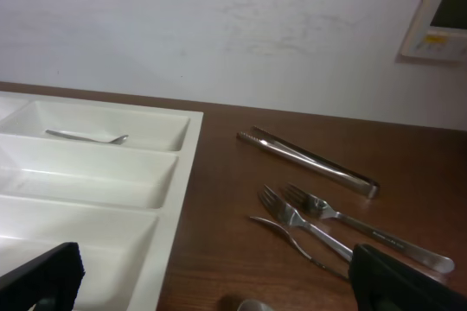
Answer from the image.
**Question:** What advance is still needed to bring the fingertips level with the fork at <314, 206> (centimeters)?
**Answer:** Around 21.5 cm

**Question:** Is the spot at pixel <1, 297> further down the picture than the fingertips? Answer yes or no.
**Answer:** Yes

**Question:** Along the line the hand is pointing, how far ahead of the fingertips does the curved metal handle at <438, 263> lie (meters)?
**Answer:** Around 0.146 m

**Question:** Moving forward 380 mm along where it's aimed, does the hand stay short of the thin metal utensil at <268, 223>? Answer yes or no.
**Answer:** No

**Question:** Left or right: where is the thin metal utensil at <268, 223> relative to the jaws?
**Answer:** Right

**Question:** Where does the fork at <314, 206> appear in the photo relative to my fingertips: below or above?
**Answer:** Above

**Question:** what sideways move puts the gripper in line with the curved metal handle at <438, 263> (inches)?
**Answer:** Right 9.2 in

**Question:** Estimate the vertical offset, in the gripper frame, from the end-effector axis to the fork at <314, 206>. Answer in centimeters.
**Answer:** Down 13.0 cm

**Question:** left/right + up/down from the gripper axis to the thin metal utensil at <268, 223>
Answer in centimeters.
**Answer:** Right 6.3 cm, then down 13.5 cm

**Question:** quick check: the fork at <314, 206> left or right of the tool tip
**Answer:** Right

